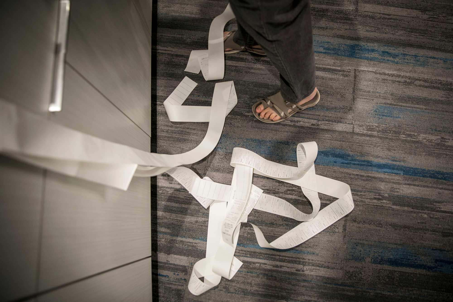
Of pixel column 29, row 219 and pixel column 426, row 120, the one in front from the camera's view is pixel column 29, row 219.
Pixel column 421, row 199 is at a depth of 111.8 cm.
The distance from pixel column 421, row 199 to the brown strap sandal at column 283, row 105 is 60.4 cm.
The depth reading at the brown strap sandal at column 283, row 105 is 113.1 cm.
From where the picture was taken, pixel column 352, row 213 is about 110.3 cm away.
